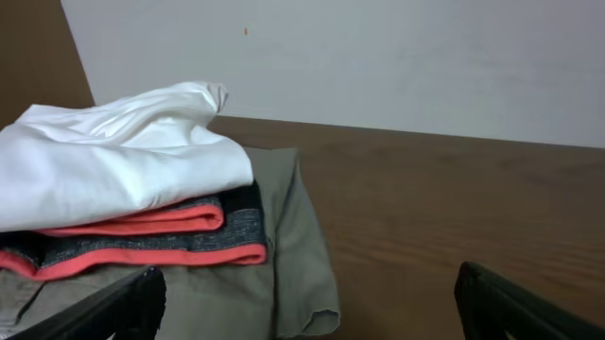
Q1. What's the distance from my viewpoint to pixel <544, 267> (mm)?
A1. 320

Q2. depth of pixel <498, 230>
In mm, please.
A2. 366

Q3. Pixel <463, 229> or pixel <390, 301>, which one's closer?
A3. pixel <390, 301>

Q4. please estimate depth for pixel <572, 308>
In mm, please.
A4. 280

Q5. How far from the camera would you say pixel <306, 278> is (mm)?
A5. 279

